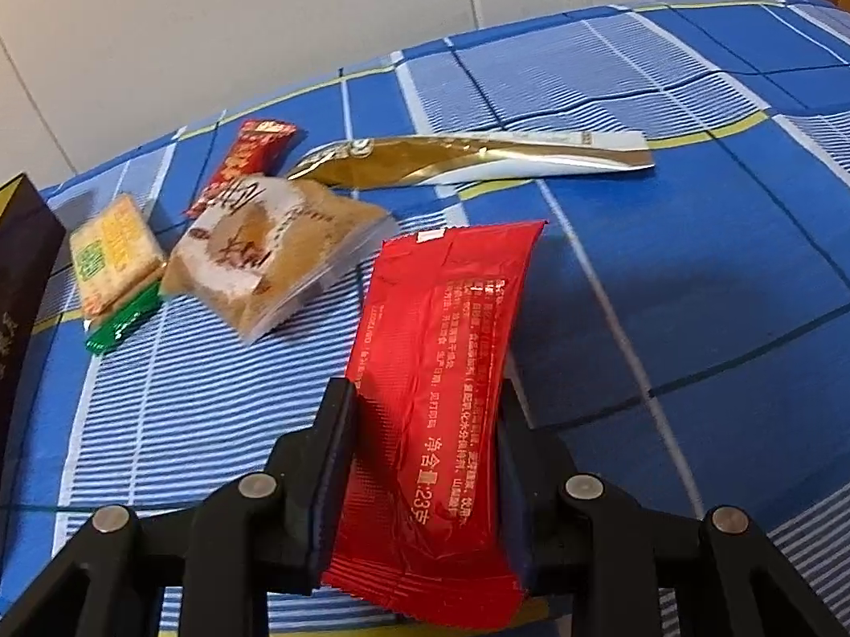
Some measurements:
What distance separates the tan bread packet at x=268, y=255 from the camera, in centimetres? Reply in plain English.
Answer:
In this image, the depth of the tan bread packet at x=268, y=255 is roughly 17.8 centimetres.
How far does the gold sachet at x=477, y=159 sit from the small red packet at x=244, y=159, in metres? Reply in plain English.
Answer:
Measured point to point, the small red packet at x=244, y=159 and the gold sachet at x=477, y=159 are 0.122 metres apart.
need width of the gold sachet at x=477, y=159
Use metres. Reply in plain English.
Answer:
The gold sachet at x=477, y=159 is roughly 0.022 metres across.
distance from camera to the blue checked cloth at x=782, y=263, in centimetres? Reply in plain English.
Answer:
In this image, the depth of the blue checked cloth at x=782, y=263 is roughly 14.2 centimetres.
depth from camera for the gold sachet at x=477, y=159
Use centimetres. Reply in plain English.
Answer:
Seen from the camera, the gold sachet at x=477, y=159 lies at a depth of 20.6 centimetres.
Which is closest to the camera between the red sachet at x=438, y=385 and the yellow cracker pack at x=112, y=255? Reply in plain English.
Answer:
Depth-wise, of the red sachet at x=438, y=385 and the yellow cracker pack at x=112, y=255, the nearer is the red sachet.
